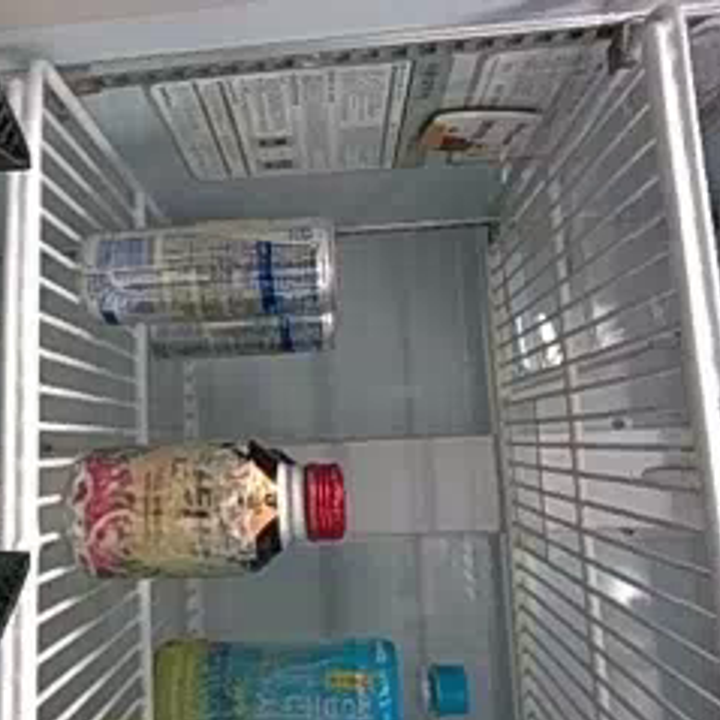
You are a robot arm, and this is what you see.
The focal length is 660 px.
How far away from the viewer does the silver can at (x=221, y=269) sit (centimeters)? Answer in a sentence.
From the viewpoint of this photo, the silver can at (x=221, y=269) is 33.5 centimeters away.
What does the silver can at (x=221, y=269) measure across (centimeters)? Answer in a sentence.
The silver can at (x=221, y=269) measures 5.0 centimeters across.
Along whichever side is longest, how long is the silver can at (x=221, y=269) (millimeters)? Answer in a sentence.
The real-world length of the silver can at (x=221, y=269) comes to approximately 130 millimeters.
